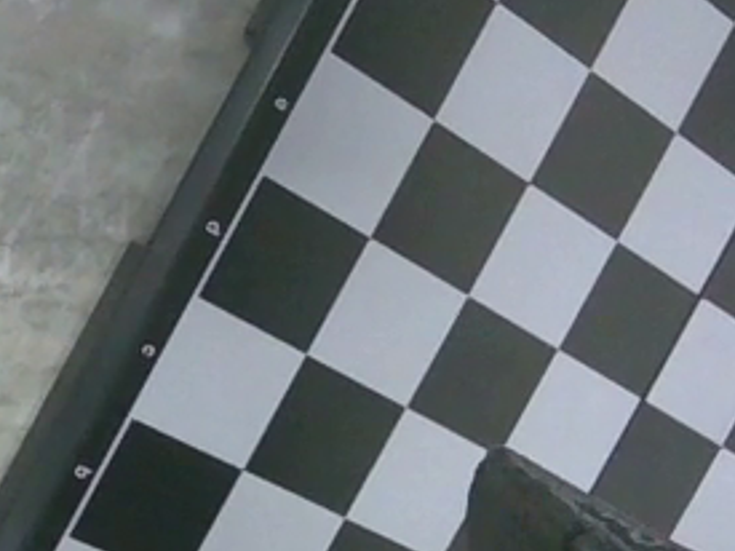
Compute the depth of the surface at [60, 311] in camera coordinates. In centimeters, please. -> 26.4 cm
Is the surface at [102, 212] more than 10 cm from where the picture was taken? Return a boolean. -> true
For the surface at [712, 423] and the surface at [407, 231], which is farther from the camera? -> the surface at [712, 423]
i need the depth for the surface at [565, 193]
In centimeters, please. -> 30.2 cm
